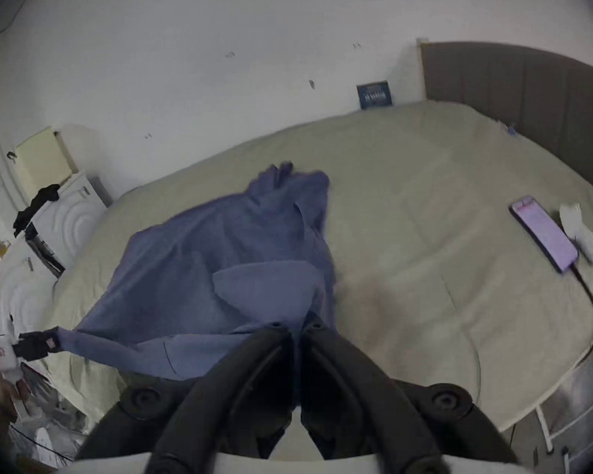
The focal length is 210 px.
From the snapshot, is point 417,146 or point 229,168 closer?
point 417,146

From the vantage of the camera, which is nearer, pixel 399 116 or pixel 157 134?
pixel 399 116

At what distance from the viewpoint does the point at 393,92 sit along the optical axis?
2.897 feet

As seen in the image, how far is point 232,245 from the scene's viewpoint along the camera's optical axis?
0.397 m

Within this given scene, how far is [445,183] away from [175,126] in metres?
1.255

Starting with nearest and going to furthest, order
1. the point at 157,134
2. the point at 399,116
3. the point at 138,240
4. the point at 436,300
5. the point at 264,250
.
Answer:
1. the point at 436,300
2. the point at 264,250
3. the point at 138,240
4. the point at 399,116
5. the point at 157,134

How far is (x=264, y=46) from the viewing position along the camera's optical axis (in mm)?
732

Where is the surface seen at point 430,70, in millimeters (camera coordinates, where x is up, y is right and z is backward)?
(764, 629, -660)

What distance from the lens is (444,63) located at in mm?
541

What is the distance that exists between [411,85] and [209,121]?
3.649ft

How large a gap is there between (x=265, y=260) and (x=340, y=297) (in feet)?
0.455

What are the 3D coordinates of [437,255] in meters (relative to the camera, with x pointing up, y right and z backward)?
(-0.029, 0.202, -0.265)

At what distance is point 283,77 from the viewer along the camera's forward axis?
84.5 cm

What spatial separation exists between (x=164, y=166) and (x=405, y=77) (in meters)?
1.483

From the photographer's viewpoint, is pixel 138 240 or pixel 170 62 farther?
pixel 170 62

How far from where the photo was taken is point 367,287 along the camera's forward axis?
0.884 feet

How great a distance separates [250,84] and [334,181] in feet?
2.619

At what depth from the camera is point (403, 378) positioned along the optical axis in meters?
0.178

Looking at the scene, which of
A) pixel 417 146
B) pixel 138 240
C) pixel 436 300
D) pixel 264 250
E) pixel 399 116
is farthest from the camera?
pixel 399 116

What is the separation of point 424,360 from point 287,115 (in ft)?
3.657

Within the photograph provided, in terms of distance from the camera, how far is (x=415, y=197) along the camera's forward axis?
35.3 centimetres

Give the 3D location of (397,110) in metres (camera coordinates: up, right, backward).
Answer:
(0.546, 0.440, -0.755)

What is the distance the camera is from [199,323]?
27.9 centimetres
